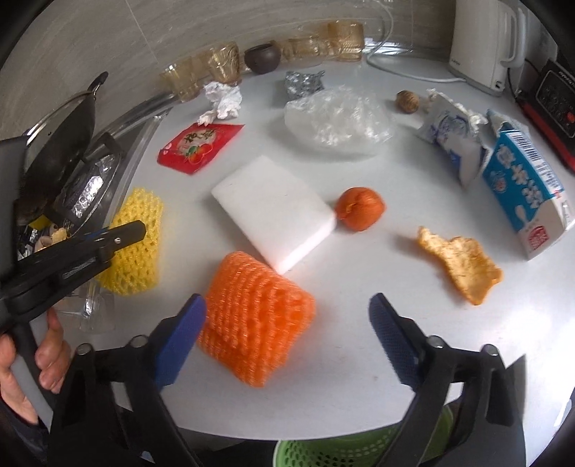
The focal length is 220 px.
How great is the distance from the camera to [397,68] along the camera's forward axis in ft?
0.98

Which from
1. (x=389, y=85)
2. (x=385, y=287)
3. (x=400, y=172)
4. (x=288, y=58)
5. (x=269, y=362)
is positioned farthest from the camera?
(x=288, y=58)

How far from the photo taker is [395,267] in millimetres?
144

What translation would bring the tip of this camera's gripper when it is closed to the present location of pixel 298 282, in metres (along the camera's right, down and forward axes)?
(0.007, -0.004, 0.025)

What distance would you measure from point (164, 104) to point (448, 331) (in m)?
0.63

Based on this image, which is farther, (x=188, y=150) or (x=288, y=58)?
(x=288, y=58)

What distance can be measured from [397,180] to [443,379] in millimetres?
172

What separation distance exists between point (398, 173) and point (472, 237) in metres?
0.09

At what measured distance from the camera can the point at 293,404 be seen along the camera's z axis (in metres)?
0.11

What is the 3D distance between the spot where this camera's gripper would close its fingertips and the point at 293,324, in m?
0.02

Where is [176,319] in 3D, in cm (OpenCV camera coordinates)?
(-4.6, 3.5, 8.0)

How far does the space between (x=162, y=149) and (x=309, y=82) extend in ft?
0.83

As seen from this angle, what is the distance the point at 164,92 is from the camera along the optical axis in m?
0.39

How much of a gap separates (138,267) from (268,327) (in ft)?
0.43

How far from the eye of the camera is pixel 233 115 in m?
0.28

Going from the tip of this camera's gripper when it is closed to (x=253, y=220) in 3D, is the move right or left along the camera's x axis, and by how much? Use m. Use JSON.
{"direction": "left", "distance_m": 0.026}

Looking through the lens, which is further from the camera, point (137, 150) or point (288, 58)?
point (288, 58)

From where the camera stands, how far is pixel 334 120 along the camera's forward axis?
191 millimetres

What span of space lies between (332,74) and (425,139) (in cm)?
21.9

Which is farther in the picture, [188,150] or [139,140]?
[139,140]

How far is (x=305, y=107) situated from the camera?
0.697 ft

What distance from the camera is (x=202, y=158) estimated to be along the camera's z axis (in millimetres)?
242

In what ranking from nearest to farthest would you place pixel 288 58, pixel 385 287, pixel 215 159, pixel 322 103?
pixel 385 287, pixel 322 103, pixel 215 159, pixel 288 58

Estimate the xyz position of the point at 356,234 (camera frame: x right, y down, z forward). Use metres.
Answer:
(0.053, -0.002, 0.163)

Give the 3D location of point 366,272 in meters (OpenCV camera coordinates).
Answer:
(0.056, 0.025, 0.147)

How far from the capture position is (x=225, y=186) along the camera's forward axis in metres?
0.19

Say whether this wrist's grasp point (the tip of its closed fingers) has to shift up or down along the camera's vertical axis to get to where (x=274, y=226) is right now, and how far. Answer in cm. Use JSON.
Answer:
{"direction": "up", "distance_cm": 4.4}
